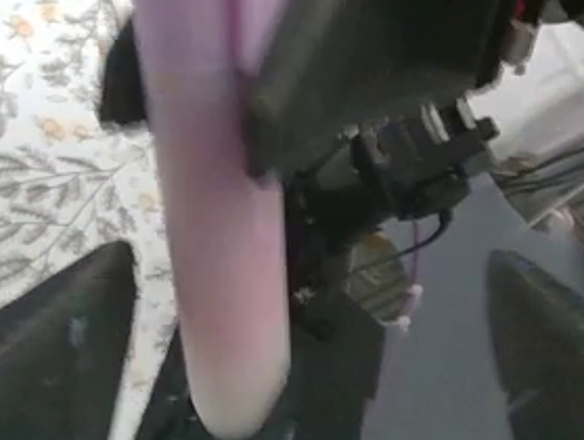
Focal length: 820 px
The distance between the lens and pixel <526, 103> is 0.481 meters.
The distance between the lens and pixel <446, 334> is 0.647 meters.
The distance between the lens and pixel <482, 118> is 0.484 meters.
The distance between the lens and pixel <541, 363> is 0.111 meters.
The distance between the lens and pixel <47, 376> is 0.102 meters.
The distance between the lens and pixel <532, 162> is 0.850 meters.
